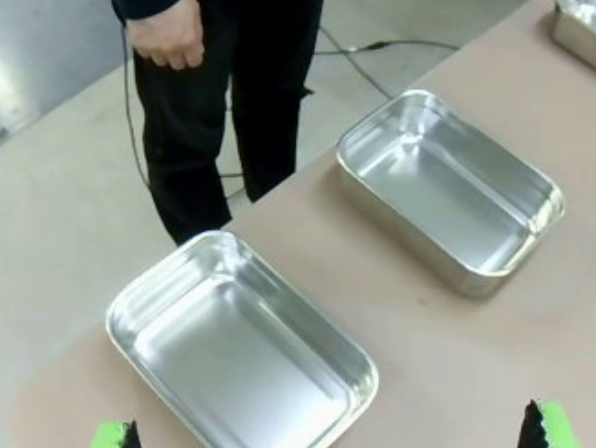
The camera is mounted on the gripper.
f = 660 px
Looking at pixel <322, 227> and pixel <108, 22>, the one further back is pixel <108, 22>.
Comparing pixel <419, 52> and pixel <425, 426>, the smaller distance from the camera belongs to pixel <425, 426>.
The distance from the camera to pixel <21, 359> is 1.4 meters.
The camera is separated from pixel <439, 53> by 2.0 meters.
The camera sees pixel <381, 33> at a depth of 2.0 meters.
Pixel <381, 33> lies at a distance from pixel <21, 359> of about 1.4 meters.
